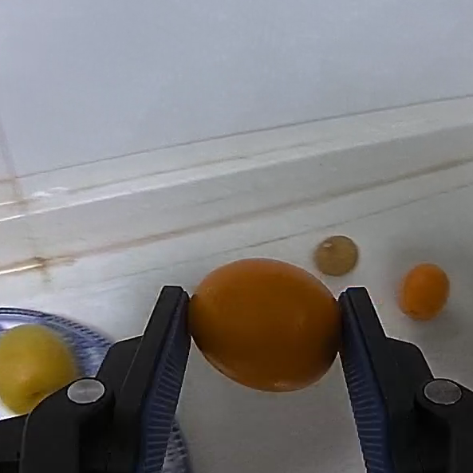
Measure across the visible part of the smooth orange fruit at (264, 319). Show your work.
Actual size ≈ 3.0 cm
Opposite edges: (264, 258), (264, 392)
Size in pixels = 392 - 258 = 134 px
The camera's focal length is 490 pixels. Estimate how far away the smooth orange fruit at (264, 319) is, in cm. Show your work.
Distance from the camera = focal length * actual size / size in pixels = 490 * 3.0 / 134 = 11.0 cm
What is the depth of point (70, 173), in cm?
29.3
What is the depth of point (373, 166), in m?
0.378
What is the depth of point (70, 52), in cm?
25.0
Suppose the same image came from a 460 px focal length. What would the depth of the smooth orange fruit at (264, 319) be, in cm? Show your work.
Distance from the camera = focal length * actual size / size in pixels = 460 * 3.0 / 134 = 10.3 cm
